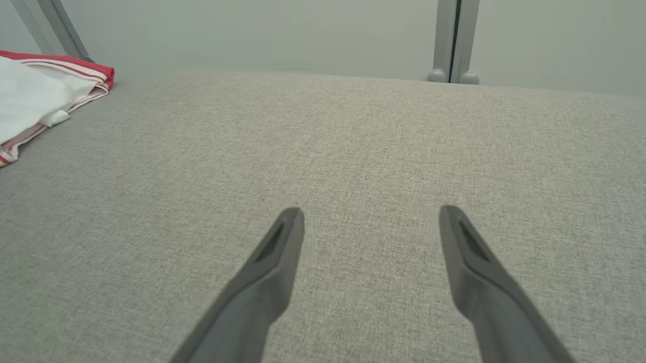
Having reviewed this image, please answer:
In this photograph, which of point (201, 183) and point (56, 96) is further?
point (56, 96)

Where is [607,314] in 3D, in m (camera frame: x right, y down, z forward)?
(0.143, 0.067, 0.154)

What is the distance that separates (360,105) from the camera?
345 millimetres

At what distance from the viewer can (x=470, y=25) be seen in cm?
63.2

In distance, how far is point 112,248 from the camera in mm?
235

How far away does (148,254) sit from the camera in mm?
226

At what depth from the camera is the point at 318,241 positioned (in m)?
0.212

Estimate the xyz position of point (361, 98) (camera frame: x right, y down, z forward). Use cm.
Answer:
(4.2, -8.7, 36.0)

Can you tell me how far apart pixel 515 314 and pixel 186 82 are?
460 mm

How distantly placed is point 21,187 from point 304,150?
0.783ft

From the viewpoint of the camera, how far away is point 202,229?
0.767 feet

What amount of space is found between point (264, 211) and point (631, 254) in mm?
227

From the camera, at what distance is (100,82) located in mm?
440

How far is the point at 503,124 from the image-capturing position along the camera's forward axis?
291mm

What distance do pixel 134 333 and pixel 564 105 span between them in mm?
394

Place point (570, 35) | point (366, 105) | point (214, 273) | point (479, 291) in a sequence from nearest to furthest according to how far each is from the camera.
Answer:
point (479, 291), point (214, 273), point (366, 105), point (570, 35)

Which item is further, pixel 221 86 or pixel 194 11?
pixel 194 11

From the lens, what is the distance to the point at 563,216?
0.662ft

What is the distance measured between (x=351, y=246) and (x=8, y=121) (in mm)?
373

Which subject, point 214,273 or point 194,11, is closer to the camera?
point 214,273

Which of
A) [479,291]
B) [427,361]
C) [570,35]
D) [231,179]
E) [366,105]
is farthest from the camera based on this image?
[570,35]

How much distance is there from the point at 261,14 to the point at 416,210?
69.7cm

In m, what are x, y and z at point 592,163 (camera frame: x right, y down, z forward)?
(0.203, -0.014, 0.236)
